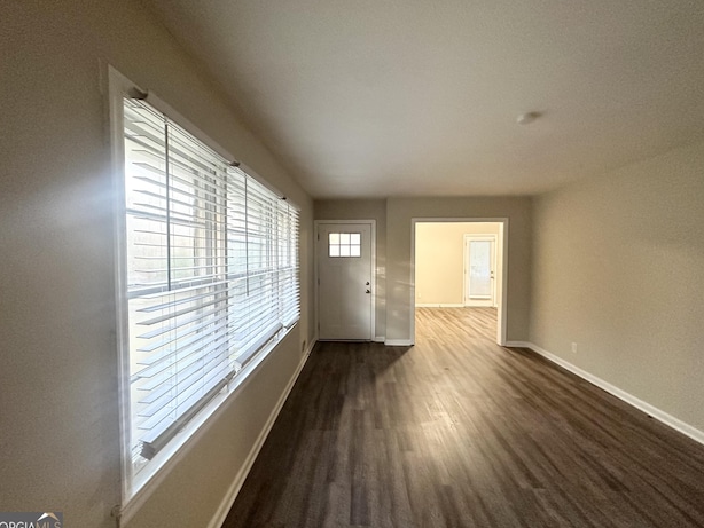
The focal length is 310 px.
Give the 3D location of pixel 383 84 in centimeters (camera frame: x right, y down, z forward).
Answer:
(16, -92, 161)

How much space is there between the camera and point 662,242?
2.72m

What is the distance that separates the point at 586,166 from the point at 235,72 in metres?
3.27

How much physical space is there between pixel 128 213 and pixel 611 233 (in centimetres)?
407

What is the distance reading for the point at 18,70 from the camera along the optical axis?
2.24 ft

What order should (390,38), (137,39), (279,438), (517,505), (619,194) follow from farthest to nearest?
(619,194), (279,438), (517,505), (390,38), (137,39)

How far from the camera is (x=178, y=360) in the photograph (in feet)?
4.16

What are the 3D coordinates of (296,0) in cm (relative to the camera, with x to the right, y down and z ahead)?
(-19, -92, 109)

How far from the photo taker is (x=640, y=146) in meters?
2.53

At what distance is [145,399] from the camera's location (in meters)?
1.09

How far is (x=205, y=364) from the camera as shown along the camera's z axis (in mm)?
1516

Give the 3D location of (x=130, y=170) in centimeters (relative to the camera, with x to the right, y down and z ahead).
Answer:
(-75, -32, 105)

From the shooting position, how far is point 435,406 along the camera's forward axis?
297cm

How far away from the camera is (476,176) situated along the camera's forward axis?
3.51 meters

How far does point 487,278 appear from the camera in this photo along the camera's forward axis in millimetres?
8722

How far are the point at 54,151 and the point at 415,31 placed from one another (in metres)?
1.27

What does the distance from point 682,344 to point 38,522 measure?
3.85 m

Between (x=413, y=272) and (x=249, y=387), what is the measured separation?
3.26 m

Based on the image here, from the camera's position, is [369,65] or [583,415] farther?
[583,415]

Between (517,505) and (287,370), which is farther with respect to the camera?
(287,370)

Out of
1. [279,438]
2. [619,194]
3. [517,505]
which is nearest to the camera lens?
[517,505]

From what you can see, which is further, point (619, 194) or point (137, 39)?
point (619, 194)

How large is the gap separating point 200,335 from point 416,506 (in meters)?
1.52
